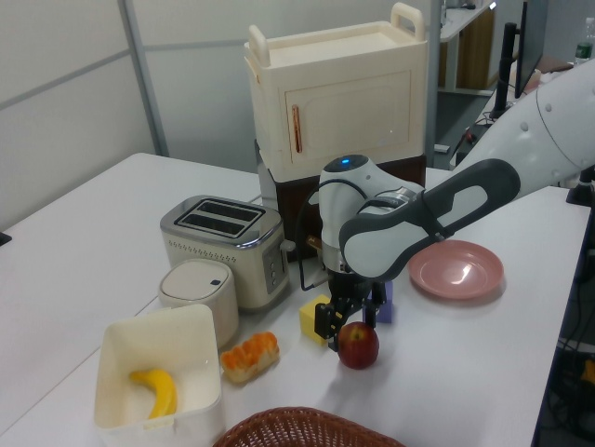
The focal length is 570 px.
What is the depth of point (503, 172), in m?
0.65
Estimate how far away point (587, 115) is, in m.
0.60
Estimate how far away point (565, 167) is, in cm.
64.2
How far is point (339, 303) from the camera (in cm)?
94.7
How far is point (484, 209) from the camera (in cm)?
66.9
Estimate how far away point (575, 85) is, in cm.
60.9
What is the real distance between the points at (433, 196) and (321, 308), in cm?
33.2
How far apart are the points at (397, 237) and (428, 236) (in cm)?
3.9
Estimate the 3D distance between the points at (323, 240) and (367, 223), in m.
0.17
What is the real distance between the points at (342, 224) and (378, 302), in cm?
23.2
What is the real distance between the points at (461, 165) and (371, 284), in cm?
32.3
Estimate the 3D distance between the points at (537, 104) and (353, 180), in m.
0.27
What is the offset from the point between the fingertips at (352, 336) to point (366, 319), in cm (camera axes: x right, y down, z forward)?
2.8, -2.7, 2.1
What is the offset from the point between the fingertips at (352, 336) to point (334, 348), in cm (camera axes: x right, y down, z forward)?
-3.6, 1.4, -3.5
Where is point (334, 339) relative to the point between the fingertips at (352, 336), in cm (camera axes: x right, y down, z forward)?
-3.6, -0.4, -4.4
